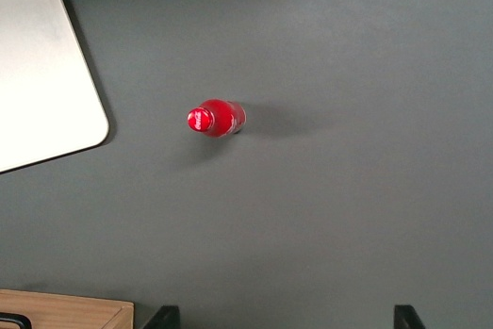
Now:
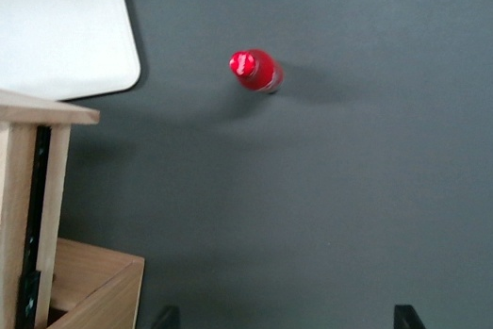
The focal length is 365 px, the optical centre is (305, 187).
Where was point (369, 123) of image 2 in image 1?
[331, 149]
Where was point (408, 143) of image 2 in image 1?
[370, 164]
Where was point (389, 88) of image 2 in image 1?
[346, 115]
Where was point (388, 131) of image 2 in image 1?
[350, 155]
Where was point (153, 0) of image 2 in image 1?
[112, 58]
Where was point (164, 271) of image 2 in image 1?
[154, 312]
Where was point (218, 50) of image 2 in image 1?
[180, 98]
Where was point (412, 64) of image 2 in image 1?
[364, 91]
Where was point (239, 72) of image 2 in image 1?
[197, 127]
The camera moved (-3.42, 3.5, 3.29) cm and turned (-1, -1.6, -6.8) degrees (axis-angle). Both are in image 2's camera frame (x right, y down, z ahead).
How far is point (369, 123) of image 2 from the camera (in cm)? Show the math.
Match in image 1: (331, 149)
Lens distortion: small
With the camera's turn undone = (331, 149) rotated by (1, 1.6, 6.8) degrees = (346, 146)
Shift in x = 346 - 369 = -23 px
Pixels from centre = 346 - 305 = 41 px
Depth = (focal length * move right - pixels from centre * move ahead) / shift = (365 * (-3.42) - 41 * 3.29) / (-23) = (-1248.3 - 134.89) / (-23) = -1383.19 / (-23) = 60.1 cm
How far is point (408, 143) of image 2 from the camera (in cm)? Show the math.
Match in image 1: (370, 164)
Lens distortion: small
With the camera's turn undone = (370, 164) rotated by (1, 1.6, 6.8) degrees = (383, 166)
Shift in x = 383 - 408 = -25 px
Pixels from centre = 383 - 305 = 78 px
Depth = (focal length * move right - pixels from centre * move ahead) / shift = (365 * (-3.42) - 78 * 3.29) / (-25) = (-1248.3 - 256.62) / (-25) = -1504.92 / (-25) = 60.2 cm
